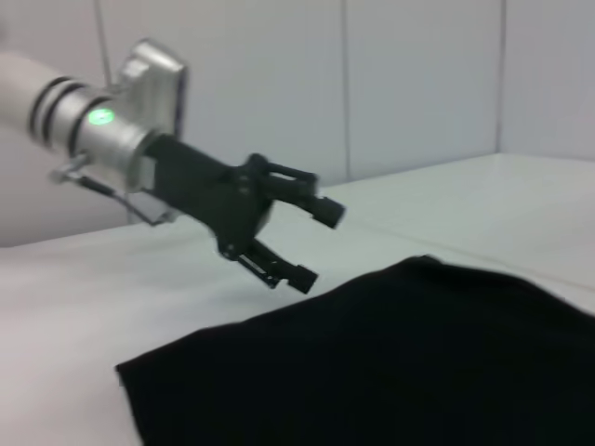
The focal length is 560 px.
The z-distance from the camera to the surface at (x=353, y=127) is 1011 millimeters.
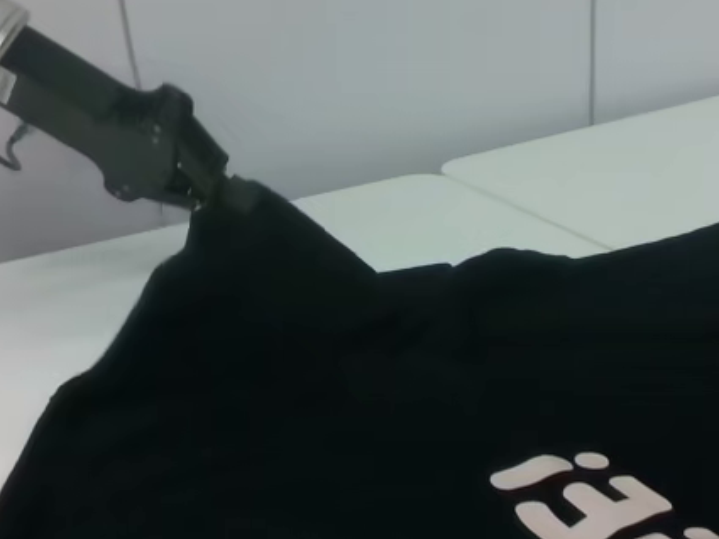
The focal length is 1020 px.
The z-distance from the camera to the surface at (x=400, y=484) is 418 millimeters.
